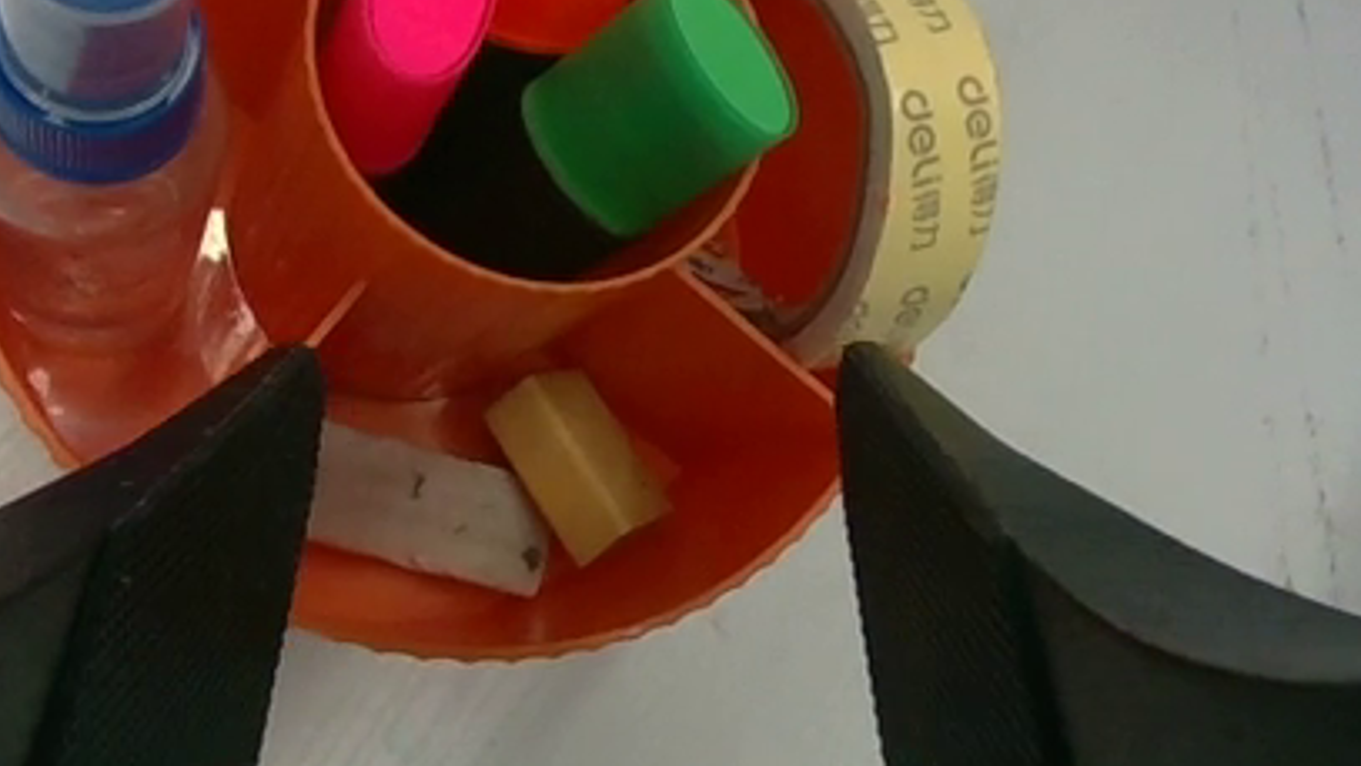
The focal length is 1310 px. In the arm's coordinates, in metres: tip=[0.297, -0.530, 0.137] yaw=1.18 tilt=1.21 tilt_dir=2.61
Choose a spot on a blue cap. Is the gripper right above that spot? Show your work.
Blue cap: pixel (88, 81)
Spot straight below the gripper: (409, 525)
Error right in the picture ≈ -0.054 m
Error up in the picture ≈ 0.026 m
Picture right, in the arm's axes = (cos(yaw), sin(yaw)) = (cos(1.18), sin(1.18)) = (0.381, 0.925)
Picture up, in the arm's axes = (-sin(yaw), cos(yaw)) = (-0.925, 0.381)
Move = error right × picture right + error up × picture up = -0.054 × (0.381, 0.925) + 0.026 × (-0.925, 0.381) = (-0.045, -0.040) m
Target = tip + move = (0.297, -0.530) + (-0.045, -0.040) = (0.252, -0.570) m
Length of the move = √((-0.045)² + (-0.040)²) = 0.060 m
Lined up (within 0.02 m)? 0.060 ≥ 0.02, so no
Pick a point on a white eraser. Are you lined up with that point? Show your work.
White eraser: pixel (426, 506)
Spot straight below the gripper: (409, 525)
Error right in the picture ≈ 0.003 m
Error up in the picture ≈ 0.003 m
Picture right, in the arm's axes = (cos(yaw), sin(yaw)) = (cos(1.18), sin(1.18)) = (0.381, 0.925)
Picture up, in the arm's axes = (-sin(yaw), cos(yaw)) = (-0.925, 0.381)
Move = error right × picture right + error up × picture up = 0.003 × (0.381, 0.925) + 0.003 × (-0.925, 0.381) = (-0.002, 0.004) m
Target = tip + move = (0.297, -0.530) + (-0.002, 0.004) = (0.295, -0.526) m
Length of the move = √((-0.002)² + 0.004²) = 0.004 m
Lined up (within 0.02 m)? 0.004 < 0.02, so yes
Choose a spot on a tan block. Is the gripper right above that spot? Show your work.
Tan block: pixel (580, 459)
Spot straight below the gripper: (409, 525)
Error right in the picture ≈ 0.026 m
Error up in the picture ≈ 0.011 m
Picture right, in the arm's axes = (cos(yaw), sin(yaw)) = (cos(1.18), sin(1.18)) = (0.381, 0.925)
Picture up, in the arm's axes = (-sin(yaw), cos(yaw)) = (-0.925, 0.381)
Move = error right × picture right + error up × picture up = 0.026 × (0.381, 0.925) + 0.011 × (-0.925, 0.381) = (0.000, 0.028) m
Target = tip + move = (0.297, -0.530) + (0.000, 0.028) = (0.297, -0.502) m
Length of the move = √(0.000² + 0.028²) = 0.028 m
Lined up (within 0.02 m)? 0.028 ≥ 0.02, so no
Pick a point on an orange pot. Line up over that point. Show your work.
Orange pot: pixel (563, 617)
Spot straight below the gripper: (409, 525)
Error right in the picture ≈ 0.020 m
Error up in the picture ≈ -0.017 m
Picture right, in the arm's axes = (cos(yaw), sin(yaw)) = (cos(1.18), sin(1.18)) = (0.381, 0.925)
Picture up, in the arm's axes = (-sin(yaw), cos(yaw)) = (-0.925, 0.381)
Move = error right × picture right + error up × picture up = 0.020 × (0.381, 0.925) + (-0.017) × (-0.925, 0.381) = (0.023, 0.012) m
Target = tip + move = (0.297, -0.530) + (0.023, 0.012) = (0.320, -0.518) m
Length of the move = √(0.023² + 0.012²) = 0.026 m
Lined up before the move (within 0.02 m)? 0.026 ≥ 0.02, so no
